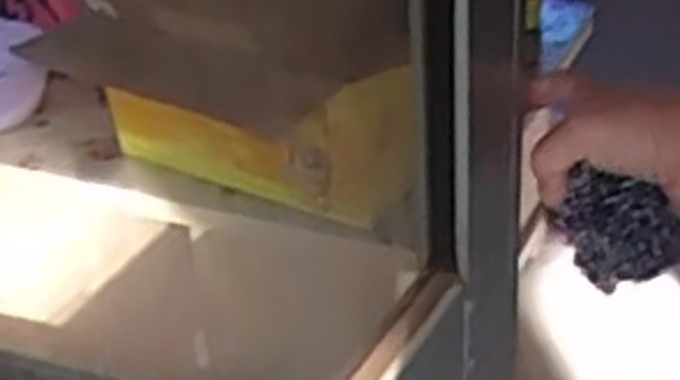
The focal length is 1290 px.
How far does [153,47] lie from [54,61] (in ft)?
0.39

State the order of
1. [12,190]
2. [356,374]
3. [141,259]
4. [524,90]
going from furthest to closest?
[141,259], [12,190], [524,90], [356,374]

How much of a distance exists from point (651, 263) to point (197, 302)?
4.991 ft

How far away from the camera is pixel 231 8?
151.6cm

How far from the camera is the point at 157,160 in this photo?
1.66 meters

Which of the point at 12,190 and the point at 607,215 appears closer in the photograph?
the point at 607,215

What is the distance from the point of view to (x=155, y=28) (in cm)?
154.6

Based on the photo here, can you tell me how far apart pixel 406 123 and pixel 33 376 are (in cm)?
77.5

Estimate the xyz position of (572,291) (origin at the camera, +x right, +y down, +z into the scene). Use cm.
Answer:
(33.2, 14.4, 181.5)

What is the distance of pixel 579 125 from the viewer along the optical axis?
1.921ft

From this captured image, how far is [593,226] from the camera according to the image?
617mm

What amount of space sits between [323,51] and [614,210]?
3.140 feet

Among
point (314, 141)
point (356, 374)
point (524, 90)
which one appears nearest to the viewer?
point (356, 374)

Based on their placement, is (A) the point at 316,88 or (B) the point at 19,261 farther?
(B) the point at 19,261

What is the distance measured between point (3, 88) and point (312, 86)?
0.49 metres

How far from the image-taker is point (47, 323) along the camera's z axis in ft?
6.91

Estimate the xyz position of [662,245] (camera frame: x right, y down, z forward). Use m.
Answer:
(0.156, 0.027, 0.614)

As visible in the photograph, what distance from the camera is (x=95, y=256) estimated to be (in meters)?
2.05

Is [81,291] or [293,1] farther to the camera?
[81,291]

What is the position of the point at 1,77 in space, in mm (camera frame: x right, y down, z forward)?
(-463, -153, 1799)

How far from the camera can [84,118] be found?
183.2 centimetres

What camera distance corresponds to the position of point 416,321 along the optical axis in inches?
24.95

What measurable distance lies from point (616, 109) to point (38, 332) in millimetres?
1651
